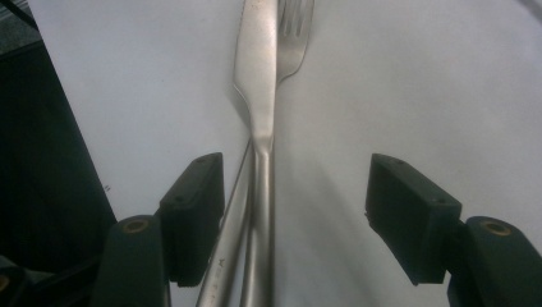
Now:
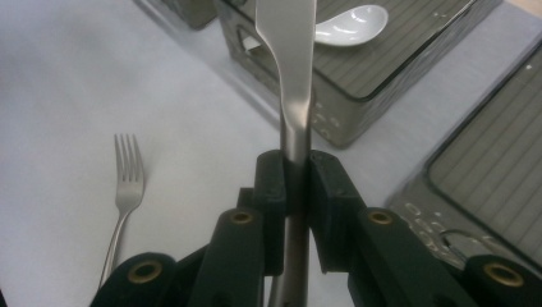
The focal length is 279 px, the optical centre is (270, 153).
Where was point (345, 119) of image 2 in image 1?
out of view
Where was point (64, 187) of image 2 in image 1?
[181, 28]
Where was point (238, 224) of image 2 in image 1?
on the gripper
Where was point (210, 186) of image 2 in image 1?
[411, 66]
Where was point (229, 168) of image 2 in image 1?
[443, 46]
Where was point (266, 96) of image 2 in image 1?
out of view
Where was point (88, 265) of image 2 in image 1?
[217, 143]
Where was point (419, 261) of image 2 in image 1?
on the gripper
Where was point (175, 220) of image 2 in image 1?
[355, 105]
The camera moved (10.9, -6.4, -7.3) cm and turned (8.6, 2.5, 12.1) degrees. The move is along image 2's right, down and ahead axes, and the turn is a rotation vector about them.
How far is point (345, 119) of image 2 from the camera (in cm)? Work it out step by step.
In image 1: out of view, so can't triangulate
Estimated depth: about 18.3 cm
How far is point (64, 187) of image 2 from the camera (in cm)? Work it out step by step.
In image 1: (181, 28)
Lens distortion: small
With the camera's turn undone = (181, 28) rotated by (-8.6, -2.5, -12.1) degrees = (153, 95)
Shift in y = 95 - 187 = -92 px
Pixels from centre = 95 - 153 = -58 px
Depth = (focal length * move down - pixels from centre * move ahead) / shift = (279 * (-6.4) - (-58) * (-7.3)) / (-92) = (-1785.6 - 423.4) / (-92) = -2209 / (-92) = 24.0 cm
